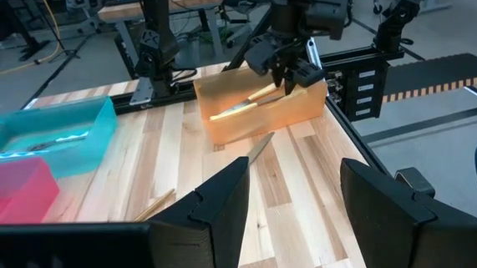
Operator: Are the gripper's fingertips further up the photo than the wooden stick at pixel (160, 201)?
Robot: Yes.
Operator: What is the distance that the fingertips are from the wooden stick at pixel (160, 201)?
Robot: About 38.9 centimeters.
